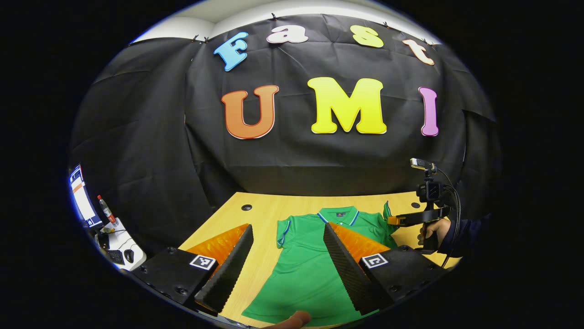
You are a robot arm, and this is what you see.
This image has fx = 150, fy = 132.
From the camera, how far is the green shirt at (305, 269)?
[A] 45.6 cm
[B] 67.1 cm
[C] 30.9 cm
C
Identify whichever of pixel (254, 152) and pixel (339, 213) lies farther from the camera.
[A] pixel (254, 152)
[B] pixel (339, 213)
A
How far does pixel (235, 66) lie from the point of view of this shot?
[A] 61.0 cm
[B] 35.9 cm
A
